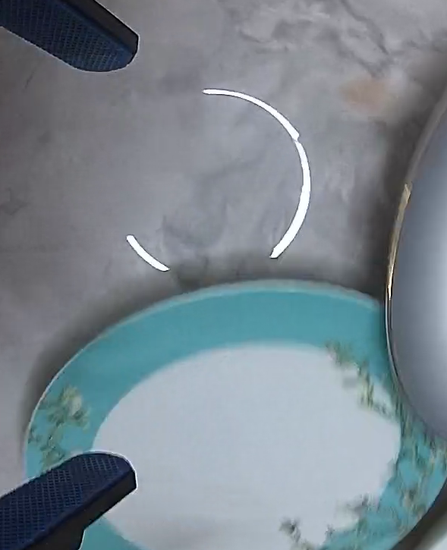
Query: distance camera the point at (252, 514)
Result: Close to 20.3 cm.
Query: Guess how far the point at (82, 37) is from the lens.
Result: It's about 9.4 cm away.
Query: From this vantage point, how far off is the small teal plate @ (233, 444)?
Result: Roughly 18.5 cm.
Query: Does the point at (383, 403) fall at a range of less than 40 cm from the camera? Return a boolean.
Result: true
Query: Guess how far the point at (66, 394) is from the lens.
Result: About 16.3 cm.
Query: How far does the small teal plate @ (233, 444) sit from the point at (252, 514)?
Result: About 4.9 cm apart.
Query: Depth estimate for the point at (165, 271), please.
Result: I'd say 16.2 cm.
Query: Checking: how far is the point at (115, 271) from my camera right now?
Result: Approximately 16.1 cm.
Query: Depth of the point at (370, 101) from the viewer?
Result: It's roughly 14.8 cm from the lens.
